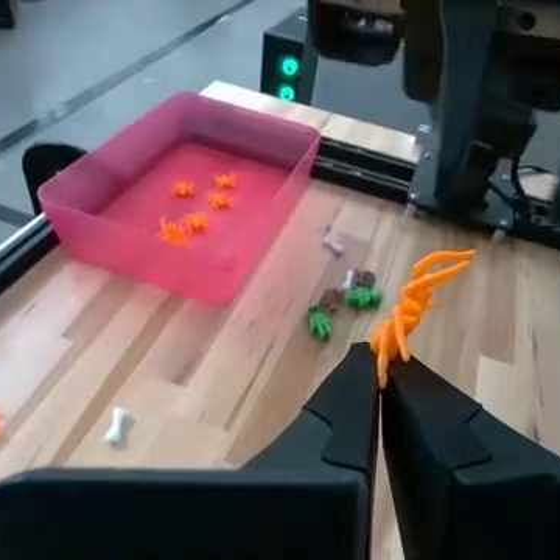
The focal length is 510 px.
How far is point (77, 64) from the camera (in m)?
2.673
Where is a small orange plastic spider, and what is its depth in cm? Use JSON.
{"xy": [220, 201], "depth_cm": 55.9}
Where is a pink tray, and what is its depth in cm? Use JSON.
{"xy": [199, 139], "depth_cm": 63.0}
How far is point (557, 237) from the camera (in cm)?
59.1
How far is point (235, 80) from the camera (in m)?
2.820
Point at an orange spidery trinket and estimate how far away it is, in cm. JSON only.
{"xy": [389, 339], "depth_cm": 10.2}
